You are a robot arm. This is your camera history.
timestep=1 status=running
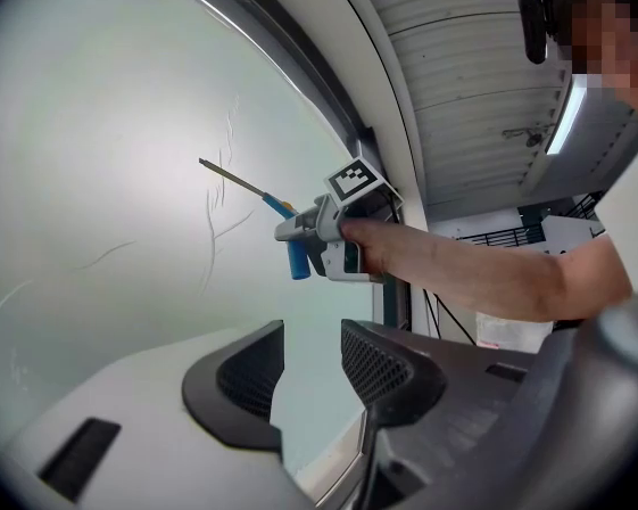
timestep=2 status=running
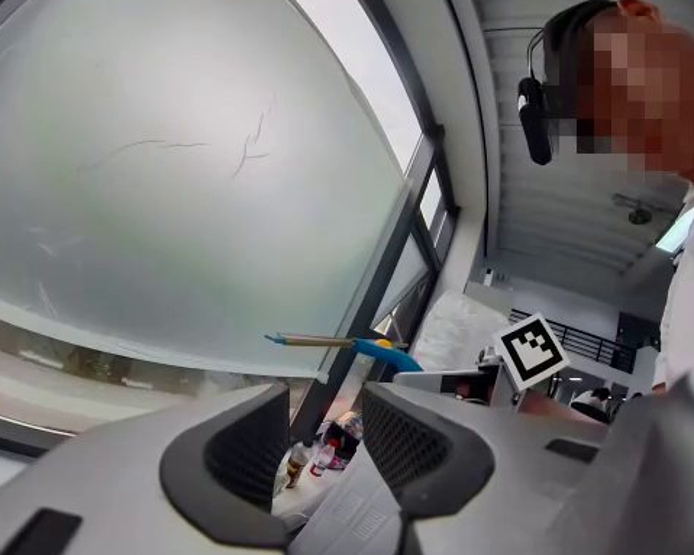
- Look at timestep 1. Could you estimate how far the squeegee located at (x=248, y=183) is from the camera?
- 0.290 m.
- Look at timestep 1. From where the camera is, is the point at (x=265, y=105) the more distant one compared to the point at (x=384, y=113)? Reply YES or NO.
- NO.
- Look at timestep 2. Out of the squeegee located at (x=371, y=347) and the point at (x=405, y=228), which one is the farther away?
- The point at (x=405, y=228).
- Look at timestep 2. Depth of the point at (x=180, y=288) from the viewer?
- 0.491 m.
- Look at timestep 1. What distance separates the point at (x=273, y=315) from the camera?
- 0.316 m.
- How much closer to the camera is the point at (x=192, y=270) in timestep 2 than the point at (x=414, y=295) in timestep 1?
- 1.074 m.
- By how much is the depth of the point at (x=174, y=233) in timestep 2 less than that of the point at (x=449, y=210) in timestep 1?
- 2.210 m.
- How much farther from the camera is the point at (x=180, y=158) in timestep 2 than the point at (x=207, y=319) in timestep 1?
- 0.199 m.
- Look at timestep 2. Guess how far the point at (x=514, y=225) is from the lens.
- 2.323 m.
